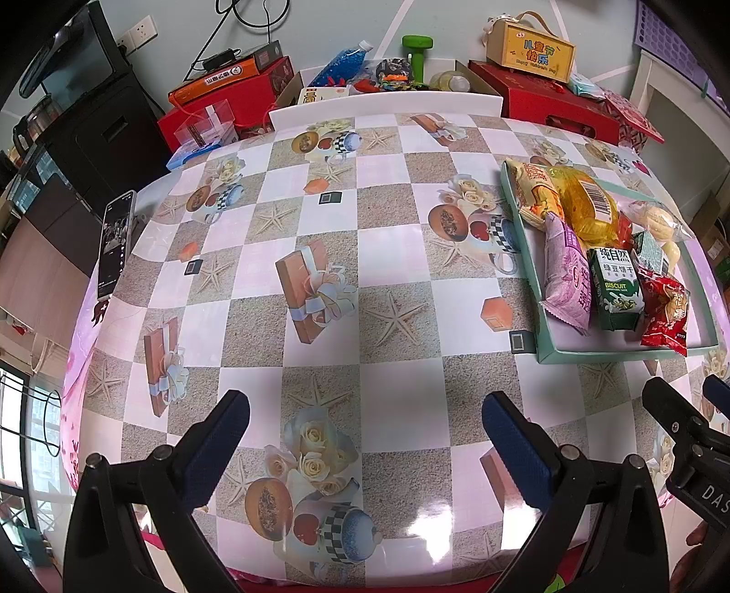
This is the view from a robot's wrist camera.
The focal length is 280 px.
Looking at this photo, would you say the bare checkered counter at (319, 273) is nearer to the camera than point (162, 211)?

Yes.

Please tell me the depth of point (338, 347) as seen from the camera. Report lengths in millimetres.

Approx. 219mm.

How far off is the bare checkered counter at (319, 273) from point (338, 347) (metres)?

Approx. 0.073m.

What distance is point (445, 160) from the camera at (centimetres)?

Approx. 30.9cm.

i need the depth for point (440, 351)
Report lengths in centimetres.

Approx. 20.7cm.

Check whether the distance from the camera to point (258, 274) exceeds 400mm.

No.

